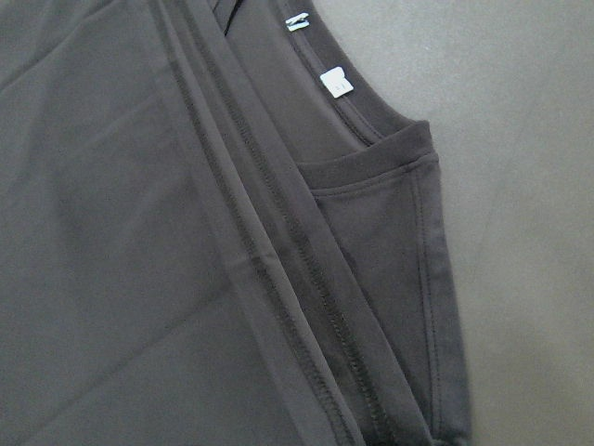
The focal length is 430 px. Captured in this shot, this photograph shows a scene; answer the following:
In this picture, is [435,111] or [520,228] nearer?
[520,228]

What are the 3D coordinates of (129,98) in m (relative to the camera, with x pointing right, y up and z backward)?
(-0.120, 0.088, -0.306)

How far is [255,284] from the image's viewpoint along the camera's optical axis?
0.777 ft

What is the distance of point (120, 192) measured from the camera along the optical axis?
0.287 meters

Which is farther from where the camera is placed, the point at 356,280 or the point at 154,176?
the point at 154,176

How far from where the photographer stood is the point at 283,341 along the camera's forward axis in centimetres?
22.3

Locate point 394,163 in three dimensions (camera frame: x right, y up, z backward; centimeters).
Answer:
(5.1, 3.0, -22.6)

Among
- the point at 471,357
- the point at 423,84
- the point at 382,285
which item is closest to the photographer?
the point at 471,357

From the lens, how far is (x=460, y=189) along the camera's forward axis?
21.5cm

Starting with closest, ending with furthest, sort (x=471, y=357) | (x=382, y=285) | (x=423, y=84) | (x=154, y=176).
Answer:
(x=471, y=357) → (x=382, y=285) → (x=423, y=84) → (x=154, y=176)

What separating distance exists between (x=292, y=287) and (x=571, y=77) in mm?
175

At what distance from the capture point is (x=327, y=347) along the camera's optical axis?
0.215 metres

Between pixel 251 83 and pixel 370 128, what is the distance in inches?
3.41

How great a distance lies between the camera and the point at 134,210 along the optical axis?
0.280 meters

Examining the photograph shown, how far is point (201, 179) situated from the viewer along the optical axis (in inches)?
10.54

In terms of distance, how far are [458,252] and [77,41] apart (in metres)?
0.328

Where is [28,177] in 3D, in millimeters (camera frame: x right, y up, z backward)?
(-202, 33, -320)

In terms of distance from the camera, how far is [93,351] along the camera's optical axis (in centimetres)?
26.2

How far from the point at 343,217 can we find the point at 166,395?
13.9 centimetres

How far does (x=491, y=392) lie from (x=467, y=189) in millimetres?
95

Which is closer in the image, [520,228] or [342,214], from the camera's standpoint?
[520,228]

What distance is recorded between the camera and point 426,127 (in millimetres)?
224

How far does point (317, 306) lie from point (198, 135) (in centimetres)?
13.6
